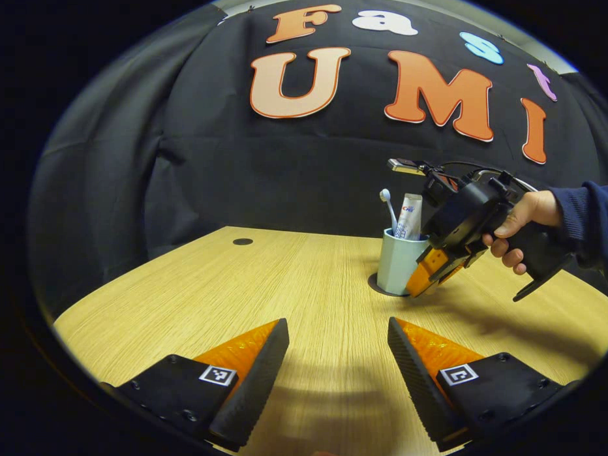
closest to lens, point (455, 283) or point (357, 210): point (455, 283)
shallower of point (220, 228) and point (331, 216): point (331, 216)
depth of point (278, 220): 671 millimeters
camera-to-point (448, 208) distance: 173 millimeters
